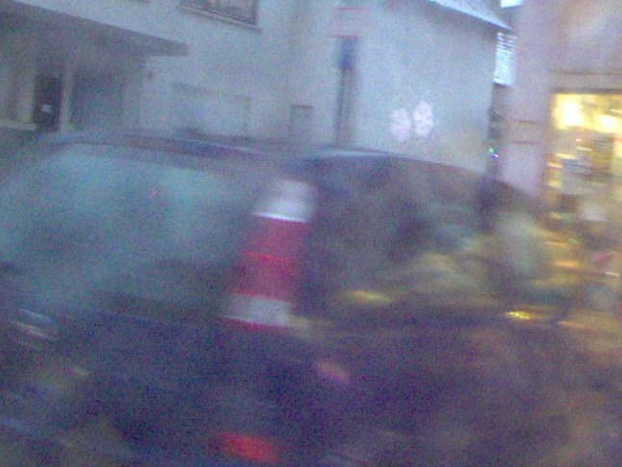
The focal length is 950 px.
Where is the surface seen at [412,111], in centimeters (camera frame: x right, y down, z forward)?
(240, -272, 2201)

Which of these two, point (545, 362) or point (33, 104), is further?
point (33, 104)

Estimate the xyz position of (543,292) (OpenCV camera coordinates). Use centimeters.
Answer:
(110, 27, 436)

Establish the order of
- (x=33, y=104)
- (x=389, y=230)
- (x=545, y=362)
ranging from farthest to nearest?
(x=33, y=104), (x=545, y=362), (x=389, y=230)

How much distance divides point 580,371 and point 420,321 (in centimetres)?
149

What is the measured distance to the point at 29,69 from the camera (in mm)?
17359

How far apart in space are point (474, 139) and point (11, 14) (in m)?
11.8

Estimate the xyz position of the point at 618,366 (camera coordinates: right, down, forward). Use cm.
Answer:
(164, 69, 487)

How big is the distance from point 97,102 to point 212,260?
1600 cm

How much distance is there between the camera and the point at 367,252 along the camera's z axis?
302 centimetres

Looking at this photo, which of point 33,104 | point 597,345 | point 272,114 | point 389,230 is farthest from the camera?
point 272,114

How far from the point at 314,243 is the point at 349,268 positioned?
149mm

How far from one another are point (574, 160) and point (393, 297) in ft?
17.5

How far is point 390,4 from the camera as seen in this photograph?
6301 millimetres

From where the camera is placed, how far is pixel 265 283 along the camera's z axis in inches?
109

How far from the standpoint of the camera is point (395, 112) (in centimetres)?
2166

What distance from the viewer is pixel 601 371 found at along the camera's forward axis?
14.8 feet

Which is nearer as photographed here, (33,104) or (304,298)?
(304,298)

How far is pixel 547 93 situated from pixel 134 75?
39.1 feet

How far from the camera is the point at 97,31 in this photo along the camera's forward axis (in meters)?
16.7

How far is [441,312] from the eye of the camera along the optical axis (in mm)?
3223

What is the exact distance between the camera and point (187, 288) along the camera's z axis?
10.7ft

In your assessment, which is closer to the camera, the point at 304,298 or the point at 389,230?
the point at 304,298
